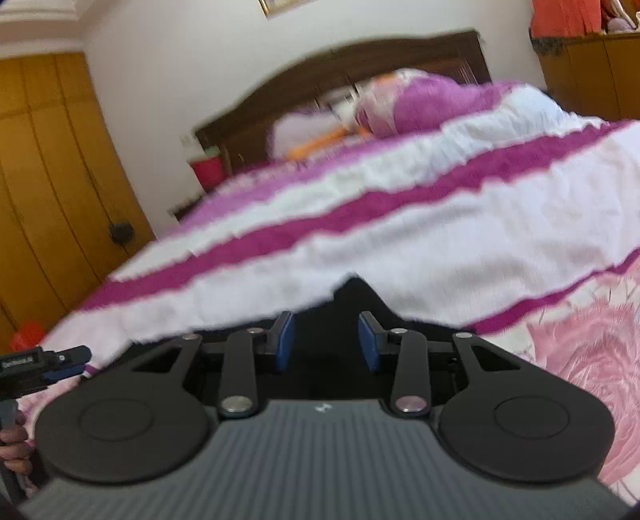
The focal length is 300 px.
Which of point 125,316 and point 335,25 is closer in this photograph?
point 125,316

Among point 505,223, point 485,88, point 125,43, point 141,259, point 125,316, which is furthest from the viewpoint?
point 125,43

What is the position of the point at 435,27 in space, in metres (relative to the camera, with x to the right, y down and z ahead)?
(0.734, -1.461, 1.475)

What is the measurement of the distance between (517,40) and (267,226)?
219.8 centimetres

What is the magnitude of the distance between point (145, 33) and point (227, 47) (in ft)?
2.830

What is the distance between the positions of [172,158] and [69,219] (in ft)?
3.289

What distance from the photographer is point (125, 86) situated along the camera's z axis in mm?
1885

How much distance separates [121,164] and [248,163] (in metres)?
1.407

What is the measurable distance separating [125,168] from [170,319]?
263.7 centimetres

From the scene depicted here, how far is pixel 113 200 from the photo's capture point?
6.767 ft

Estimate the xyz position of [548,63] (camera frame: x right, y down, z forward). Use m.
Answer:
(1.537, -1.261, 1.306)

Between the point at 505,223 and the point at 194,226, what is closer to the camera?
the point at 505,223

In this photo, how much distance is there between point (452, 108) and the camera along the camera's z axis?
0.703 m

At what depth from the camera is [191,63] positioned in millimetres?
1782

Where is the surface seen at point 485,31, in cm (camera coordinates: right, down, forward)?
(109.8, -147.2, 141.0)

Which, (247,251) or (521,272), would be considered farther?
(247,251)

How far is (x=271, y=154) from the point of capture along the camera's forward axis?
183.9cm

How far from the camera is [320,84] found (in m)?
1.752

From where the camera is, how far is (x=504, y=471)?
32mm

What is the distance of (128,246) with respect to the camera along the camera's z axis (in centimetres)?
214.3

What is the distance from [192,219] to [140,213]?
63.73 inches

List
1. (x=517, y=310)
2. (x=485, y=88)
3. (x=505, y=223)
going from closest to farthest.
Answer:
(x=517, y=310), (x=505, y=223), (x=485, y=88)

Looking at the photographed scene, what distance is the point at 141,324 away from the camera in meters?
0.380
